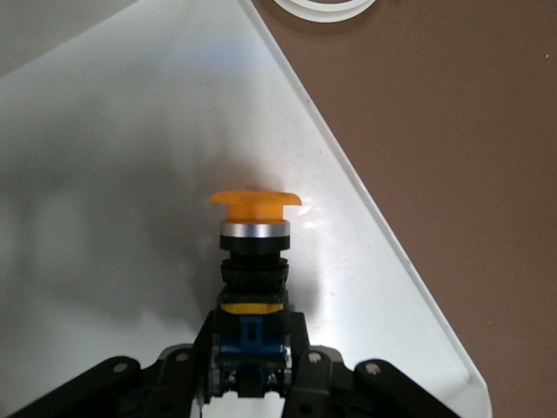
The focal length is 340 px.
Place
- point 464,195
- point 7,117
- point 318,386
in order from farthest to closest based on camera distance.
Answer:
point 464,195, point 7,117, point 318,386

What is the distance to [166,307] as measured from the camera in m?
0.163

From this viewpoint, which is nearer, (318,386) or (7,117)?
(318,386)

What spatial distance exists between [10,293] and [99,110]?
0.308 ft

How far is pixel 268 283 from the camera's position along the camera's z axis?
127 millimetres

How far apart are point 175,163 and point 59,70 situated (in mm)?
65

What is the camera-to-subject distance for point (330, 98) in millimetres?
374

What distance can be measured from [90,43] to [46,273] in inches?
4.22

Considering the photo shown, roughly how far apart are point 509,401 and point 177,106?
1.653 feet

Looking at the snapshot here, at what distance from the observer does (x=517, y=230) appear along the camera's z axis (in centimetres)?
40.3

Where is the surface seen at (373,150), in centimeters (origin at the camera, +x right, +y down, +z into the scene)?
(10.5, -6.8, 38.1)

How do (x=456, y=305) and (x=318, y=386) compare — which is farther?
(x=456, y=305)

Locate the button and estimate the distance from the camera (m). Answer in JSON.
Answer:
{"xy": [251, 253], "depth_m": 0.126}

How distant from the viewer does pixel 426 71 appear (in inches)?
15.11

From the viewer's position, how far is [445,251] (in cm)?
39.5

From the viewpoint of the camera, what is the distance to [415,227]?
1.279ft

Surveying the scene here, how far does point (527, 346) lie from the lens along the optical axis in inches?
16.18

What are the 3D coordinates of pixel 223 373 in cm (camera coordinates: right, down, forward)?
(-2.1, 5.8, 12.0)
